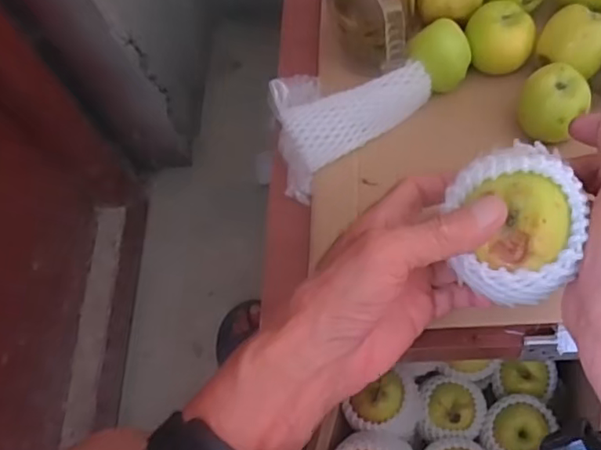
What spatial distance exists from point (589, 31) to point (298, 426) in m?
0.393

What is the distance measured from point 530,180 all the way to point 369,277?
0.100 metres

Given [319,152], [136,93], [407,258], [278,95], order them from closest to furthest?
[407,258] → [319,152] → [278,95] → [136,93]

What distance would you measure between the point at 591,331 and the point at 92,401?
0.698 meters

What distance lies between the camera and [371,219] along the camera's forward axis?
309 millimetres

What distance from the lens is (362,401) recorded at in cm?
53.6

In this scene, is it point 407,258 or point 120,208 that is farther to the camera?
point 120,208

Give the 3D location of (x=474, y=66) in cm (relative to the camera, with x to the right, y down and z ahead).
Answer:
(15.7, -13.9, 50.1)

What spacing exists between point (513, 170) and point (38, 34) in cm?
71.3

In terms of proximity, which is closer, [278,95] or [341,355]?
[341,355]

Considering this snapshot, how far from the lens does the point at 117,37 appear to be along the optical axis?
2.721 ft

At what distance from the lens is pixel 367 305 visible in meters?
0.269

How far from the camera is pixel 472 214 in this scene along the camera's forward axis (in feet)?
0.896

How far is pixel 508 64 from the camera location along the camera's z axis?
492 millimetres

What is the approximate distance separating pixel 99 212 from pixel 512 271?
0.757m

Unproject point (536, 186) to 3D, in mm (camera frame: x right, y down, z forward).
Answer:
(122, -20, 278)

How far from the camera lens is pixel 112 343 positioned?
0.849m

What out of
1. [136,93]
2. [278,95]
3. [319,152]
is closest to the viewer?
[319,152]

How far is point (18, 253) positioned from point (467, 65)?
0.549 m

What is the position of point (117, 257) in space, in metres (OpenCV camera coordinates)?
(-0.251, 0.052, 0.897)

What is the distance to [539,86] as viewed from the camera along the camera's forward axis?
0.441 metres

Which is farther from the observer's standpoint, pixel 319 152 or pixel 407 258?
pixel 319 152

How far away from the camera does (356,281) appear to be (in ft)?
0.875
